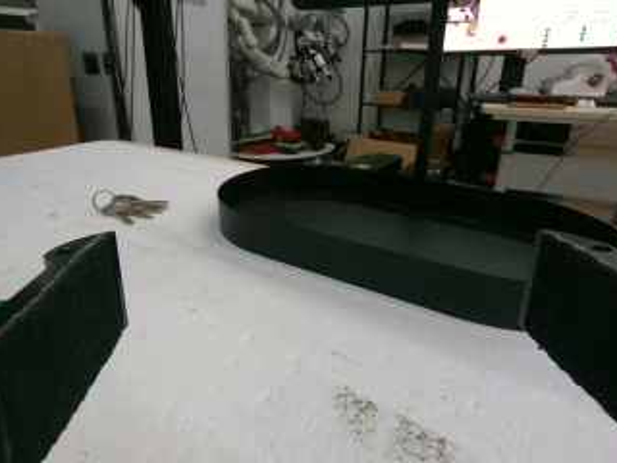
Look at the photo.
Q1. How much is the distance from the tray at <407, 236> to the keys at <128, 205>? Answer in metres.
A1. 0.26

Q2. How much is the distance from the point at <411, 114> to the point at <334, 149>? Answer in metres.
A2. 0.62

Q3. How much is the distance from the point at <459, 31> to the point at <573, 157>? Answer in metres.
A3. 0.71

Q4. How much is the distance from the point at <473, 442> to the point at <76, 136>? Answer in metres.
A4. 2.23

